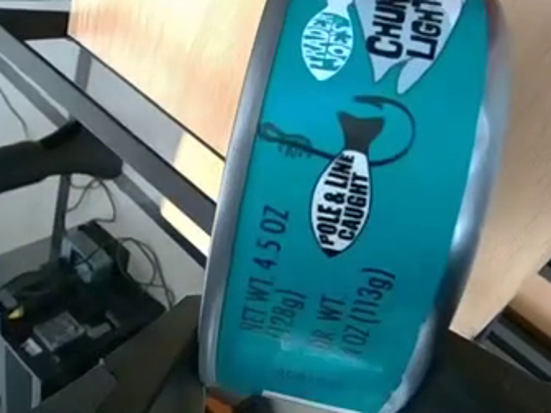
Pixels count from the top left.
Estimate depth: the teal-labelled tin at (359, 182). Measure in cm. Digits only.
7
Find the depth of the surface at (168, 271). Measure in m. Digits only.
1.90
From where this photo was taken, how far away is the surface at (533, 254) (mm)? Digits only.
136
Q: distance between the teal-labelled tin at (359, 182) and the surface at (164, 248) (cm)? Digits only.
185
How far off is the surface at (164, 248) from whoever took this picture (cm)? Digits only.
187
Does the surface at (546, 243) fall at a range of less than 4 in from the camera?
no
